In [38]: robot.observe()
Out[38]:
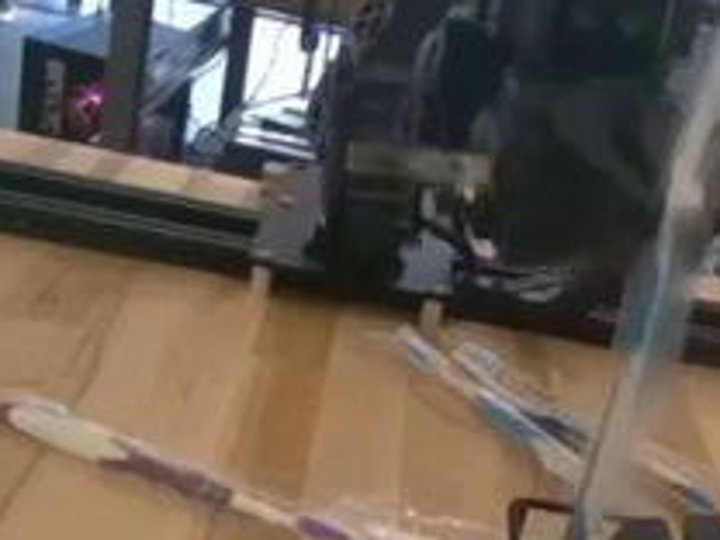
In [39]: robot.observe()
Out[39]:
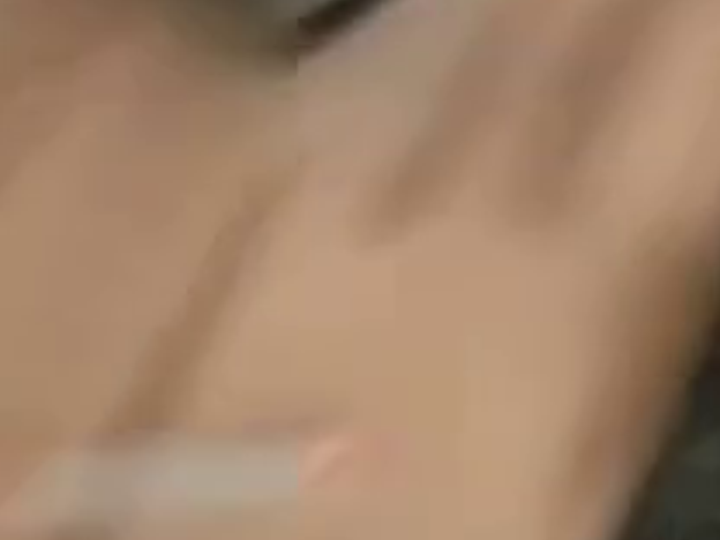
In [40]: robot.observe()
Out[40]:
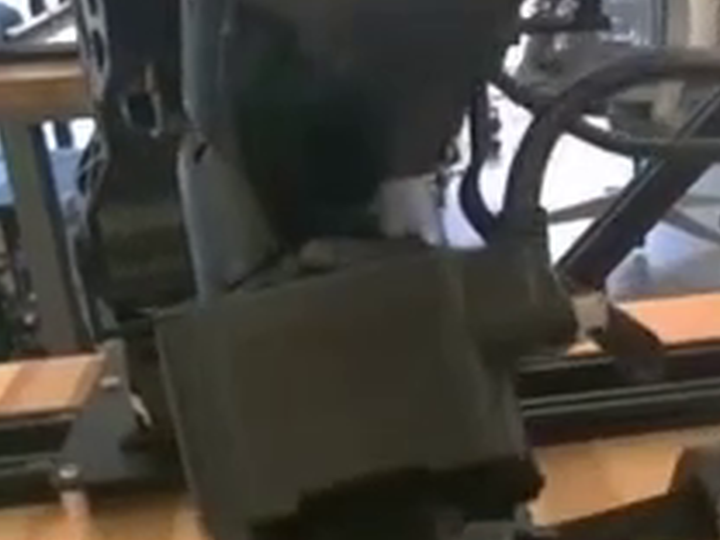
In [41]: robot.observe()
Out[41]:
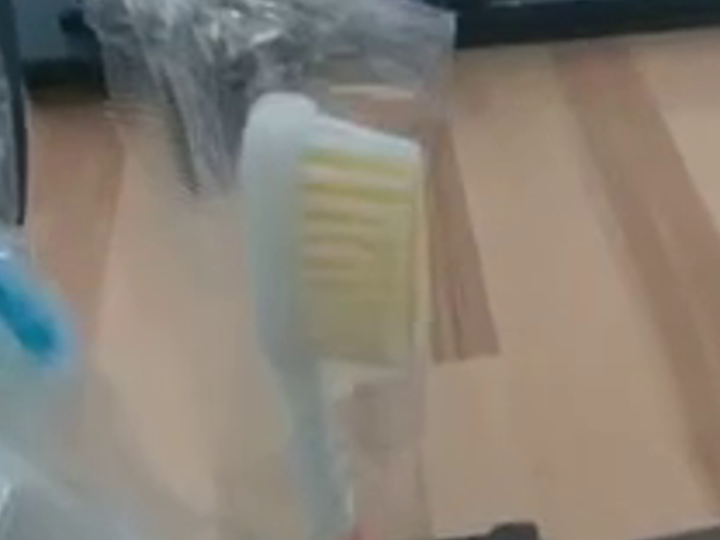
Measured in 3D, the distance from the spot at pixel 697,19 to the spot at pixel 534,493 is 30 cm.
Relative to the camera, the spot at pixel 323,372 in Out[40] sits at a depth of 17 cm.
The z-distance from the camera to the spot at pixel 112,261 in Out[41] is 43 cm.
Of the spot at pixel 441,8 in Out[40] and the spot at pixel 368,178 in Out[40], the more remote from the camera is the spot at pixel 368,178 in Out[40].
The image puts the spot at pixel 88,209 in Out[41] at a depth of 46 cm.
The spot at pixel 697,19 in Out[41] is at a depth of 52 cm.
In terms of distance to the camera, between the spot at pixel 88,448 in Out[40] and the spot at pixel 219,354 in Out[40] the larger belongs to the spot at pixel 88,448 in Out[40].
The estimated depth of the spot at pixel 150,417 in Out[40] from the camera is 61 cm.
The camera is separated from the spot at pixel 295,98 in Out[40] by 21 cm.
